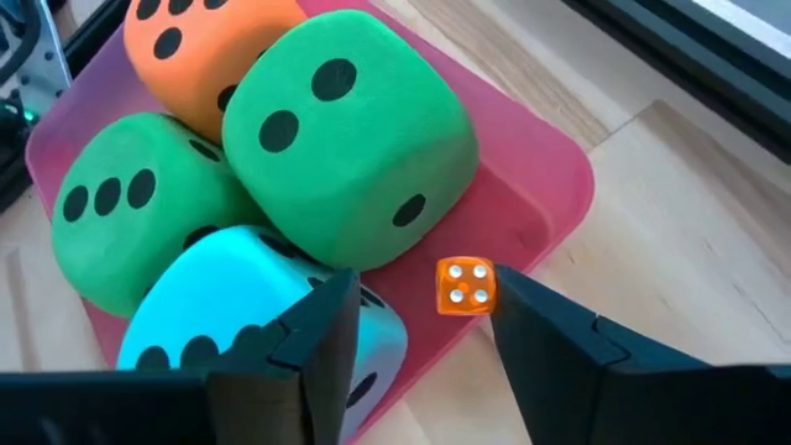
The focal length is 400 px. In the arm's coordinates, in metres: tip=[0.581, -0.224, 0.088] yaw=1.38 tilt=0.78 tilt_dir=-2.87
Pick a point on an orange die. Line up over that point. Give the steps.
Orange die: at (203, 50)
Where the gripper would land: (431, 288)
Gap right in the image ≈ -0.099 m
Gap up in the image ≈ 0.109 m
Image right, in the arm's axes = (cos(yaw), sin(yaw)) = (cos(1.38), sin(1.38)) = (0.190, 0.982)
Image up, in the arm's axes = (-sin(yaw), cos(yaw)) = (-0.982, 0.190)
Move = gap right * image right + gap up * image up = -0.099 * (0.190, 0.982) + 0.109 * (-0.982, 0.190) = (-0.126, -0.077) m
New position = tip + move = (0.581, -0.224) + (-0.126, -0.077) = (0.455, -0.301) m
Distance to move = sqrt((-0.126)^2 + (-0.077)^2) = 0.148 m
Lined up already (within 0.02 m)? 0.148 >= 0.02, so no
